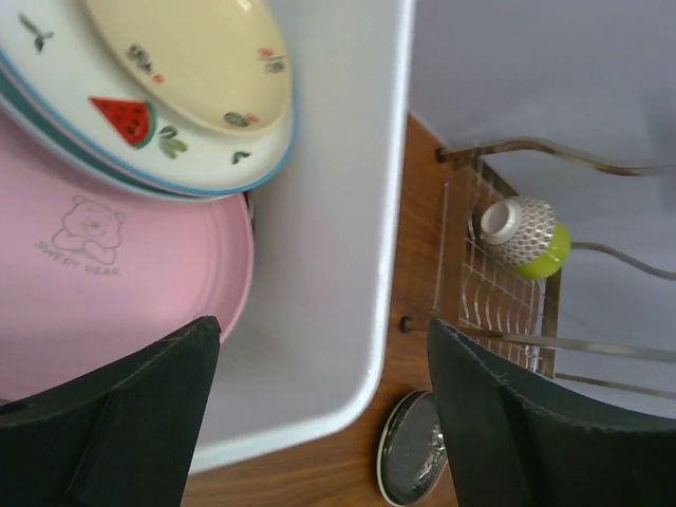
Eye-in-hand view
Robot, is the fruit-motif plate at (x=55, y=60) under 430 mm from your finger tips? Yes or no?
yes
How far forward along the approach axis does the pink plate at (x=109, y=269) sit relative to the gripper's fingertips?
76 mm
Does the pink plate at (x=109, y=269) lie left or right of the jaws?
left
